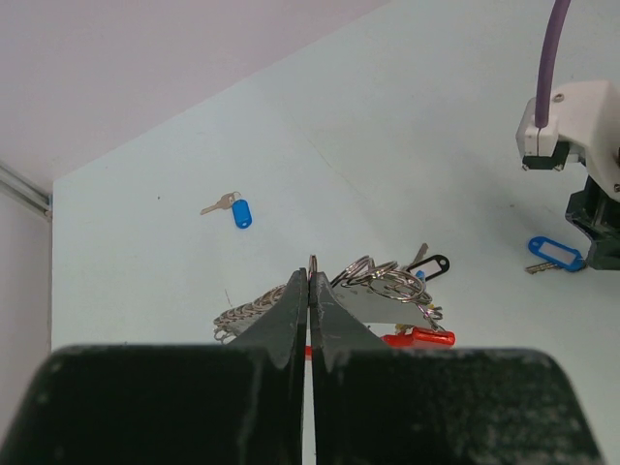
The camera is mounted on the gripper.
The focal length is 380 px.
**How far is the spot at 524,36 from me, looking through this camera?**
Roughly 52.6 cm from the viewpoint.

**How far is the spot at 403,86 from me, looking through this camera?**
Roughly 54.2 cm from the viewpoint.

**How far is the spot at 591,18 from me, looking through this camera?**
Roughly 50.8 cm from the viewpoint.

